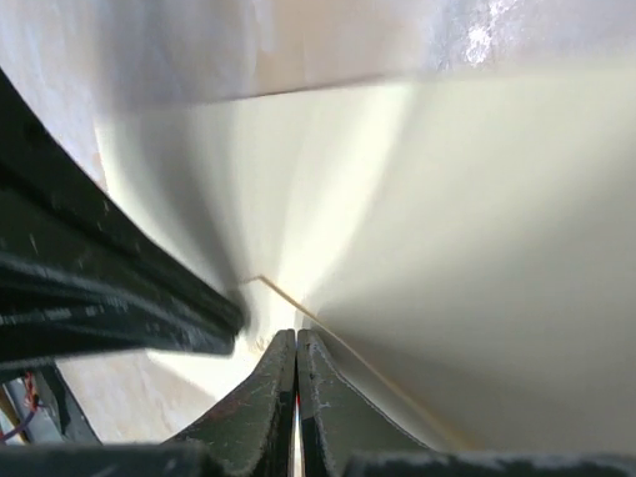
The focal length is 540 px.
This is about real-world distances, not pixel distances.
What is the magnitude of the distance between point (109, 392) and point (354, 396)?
30.6 centimetres

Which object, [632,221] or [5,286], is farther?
[5,286]

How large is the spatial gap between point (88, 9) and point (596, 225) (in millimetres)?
190

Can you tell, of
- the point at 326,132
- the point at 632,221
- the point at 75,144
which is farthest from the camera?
the point at 75,144

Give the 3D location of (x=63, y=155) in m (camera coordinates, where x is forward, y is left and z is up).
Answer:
(0.146, 0.069, 0.022)

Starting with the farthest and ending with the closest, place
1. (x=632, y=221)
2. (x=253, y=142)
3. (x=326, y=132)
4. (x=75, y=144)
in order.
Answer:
(x=75, y=144), (x=253, y=142), (x=326, y=132), (x=632, y=221)

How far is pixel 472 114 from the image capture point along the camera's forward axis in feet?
0.31

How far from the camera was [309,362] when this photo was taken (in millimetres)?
113

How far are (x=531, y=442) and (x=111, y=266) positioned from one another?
11.0 cm

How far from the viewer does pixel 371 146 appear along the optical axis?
0.11 metres

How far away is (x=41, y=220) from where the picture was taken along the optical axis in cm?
13.5

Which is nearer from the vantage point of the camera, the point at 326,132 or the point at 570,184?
the point at 570,184

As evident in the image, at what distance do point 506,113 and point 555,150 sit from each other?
0.033 feet

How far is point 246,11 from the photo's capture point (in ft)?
0.43

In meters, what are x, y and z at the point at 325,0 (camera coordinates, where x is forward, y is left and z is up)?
(0.112, -0.001, 0.048)

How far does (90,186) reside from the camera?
0.488 feet

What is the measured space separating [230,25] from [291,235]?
0.181 ft

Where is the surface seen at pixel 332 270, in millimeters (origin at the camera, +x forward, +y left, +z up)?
(134, -4, -8)

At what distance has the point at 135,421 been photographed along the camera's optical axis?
1.078 feet

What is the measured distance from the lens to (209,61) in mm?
149

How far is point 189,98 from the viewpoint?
0.534 feet

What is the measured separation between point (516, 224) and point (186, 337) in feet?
0.36
